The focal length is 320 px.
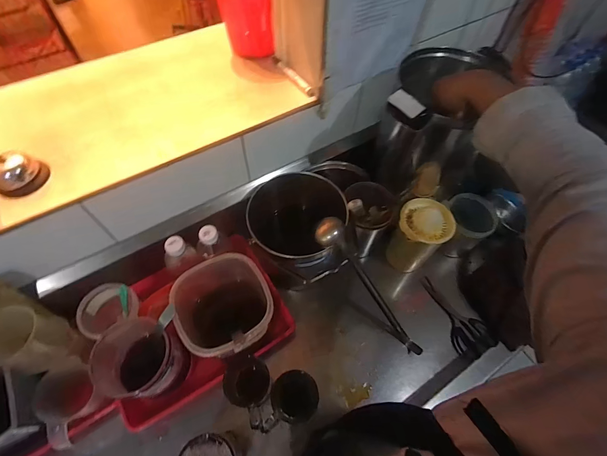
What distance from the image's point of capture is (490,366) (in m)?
0.659

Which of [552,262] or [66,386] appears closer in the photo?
[552,262]

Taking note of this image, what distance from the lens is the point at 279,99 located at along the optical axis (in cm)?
66.5

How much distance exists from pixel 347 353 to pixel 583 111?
1.151 metres

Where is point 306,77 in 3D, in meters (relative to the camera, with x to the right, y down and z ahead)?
(0.005, -0.313, 0.663)

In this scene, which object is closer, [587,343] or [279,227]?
[587,343]

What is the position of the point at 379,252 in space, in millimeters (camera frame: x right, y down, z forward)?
(197, 64, 817)

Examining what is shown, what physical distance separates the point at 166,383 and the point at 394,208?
22.21 inches

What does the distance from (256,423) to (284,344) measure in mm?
199

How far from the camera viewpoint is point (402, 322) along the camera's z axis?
2.432ft

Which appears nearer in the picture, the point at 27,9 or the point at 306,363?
the point at 306,363

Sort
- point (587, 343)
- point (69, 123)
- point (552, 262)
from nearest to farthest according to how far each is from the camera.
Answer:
1. point (587, 343)
2. point (552, 262)
3. point (69, 123)

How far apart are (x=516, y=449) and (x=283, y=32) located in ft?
2.397

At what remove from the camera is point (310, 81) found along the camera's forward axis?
657 millimetres

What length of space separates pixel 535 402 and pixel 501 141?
329 mm

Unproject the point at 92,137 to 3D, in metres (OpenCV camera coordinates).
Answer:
(-0.395, -0.170, 0.595)

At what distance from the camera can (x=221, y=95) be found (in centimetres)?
68.1

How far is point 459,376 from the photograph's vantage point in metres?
0.685

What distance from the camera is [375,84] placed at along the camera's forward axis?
66.9cm

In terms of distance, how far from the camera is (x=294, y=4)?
22.81 inches

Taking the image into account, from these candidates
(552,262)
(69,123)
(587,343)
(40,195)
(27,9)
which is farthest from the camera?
(27,9)

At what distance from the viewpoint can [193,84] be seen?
2.262 ft

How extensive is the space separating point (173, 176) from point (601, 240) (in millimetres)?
630
